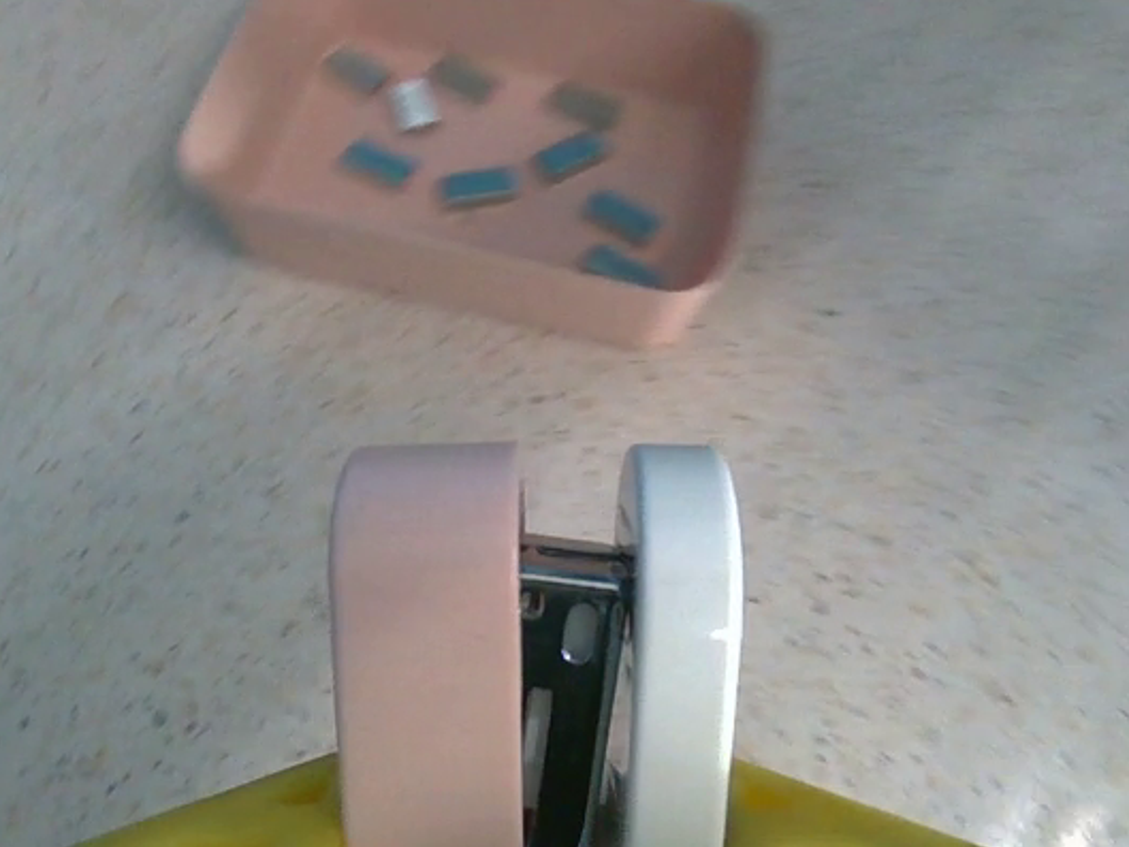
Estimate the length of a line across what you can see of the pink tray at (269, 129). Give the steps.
Actual span ≈ 18.2 cm
Edge pixels: (214, 74), (742, 189)
Span in the image = √((742 - 214)² + (189 - 74)²) = 540 px
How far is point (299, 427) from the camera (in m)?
0.277
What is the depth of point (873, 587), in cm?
26.2
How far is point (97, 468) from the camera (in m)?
0.270
